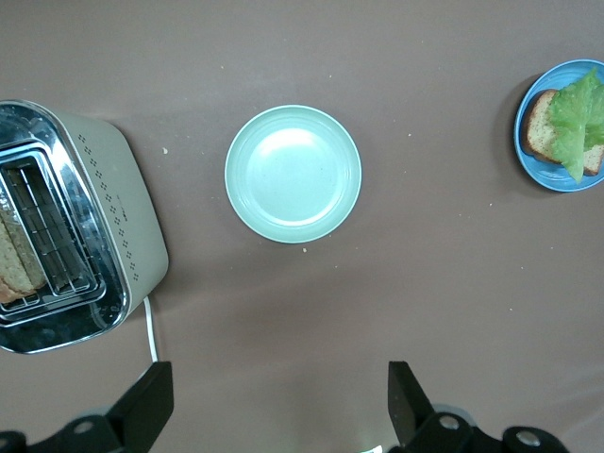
- How would the fingertips need to move, in m along the camera axes x right, y up, z backward, to reach the toaster? Give x, y, z.
= (-0.214, 0.090, -0.192)
